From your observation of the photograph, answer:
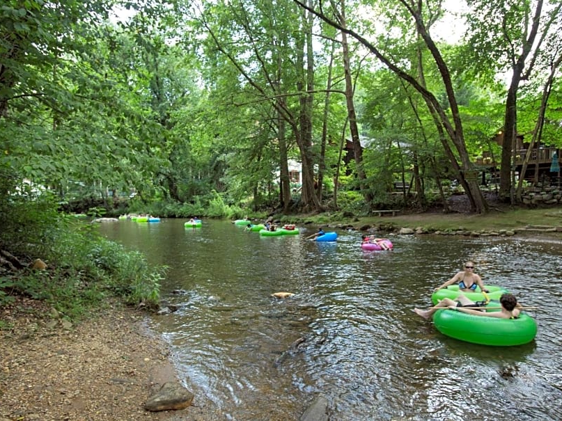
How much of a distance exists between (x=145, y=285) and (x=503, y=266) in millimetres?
8498

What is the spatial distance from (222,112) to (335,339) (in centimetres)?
1768

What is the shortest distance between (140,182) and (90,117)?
107cm

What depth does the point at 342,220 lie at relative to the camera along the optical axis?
68.2 ft

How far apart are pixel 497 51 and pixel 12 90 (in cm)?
1753

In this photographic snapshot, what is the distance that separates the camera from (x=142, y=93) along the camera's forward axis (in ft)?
24.6

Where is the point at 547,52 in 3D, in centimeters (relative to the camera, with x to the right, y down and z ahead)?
(1125, -666, 1529)

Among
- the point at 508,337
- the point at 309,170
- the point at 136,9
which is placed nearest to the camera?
the point at 508,337

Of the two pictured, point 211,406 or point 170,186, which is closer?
point 211,406

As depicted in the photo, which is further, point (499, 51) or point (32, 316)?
point (499, 51)

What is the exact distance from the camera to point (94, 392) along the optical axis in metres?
3.41

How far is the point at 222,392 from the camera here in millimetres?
3852

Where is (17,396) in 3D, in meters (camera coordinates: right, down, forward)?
(-2.13, 1.51, 3.11)

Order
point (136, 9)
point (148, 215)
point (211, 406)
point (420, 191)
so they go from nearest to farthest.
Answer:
point (211, 406) < point (136, 9) < point (420, 191) < point (148, 215)

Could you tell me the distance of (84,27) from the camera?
516cm

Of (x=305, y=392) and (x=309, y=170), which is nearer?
(x=305, y=392)

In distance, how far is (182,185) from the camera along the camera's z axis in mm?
36922

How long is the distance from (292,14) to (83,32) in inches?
635

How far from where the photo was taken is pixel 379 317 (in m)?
6.04

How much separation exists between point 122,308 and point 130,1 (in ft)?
15.7

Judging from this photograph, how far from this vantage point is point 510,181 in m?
17.5

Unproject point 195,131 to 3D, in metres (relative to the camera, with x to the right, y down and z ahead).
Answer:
(-4.80, -4.47, 21.21)

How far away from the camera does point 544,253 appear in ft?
34.9
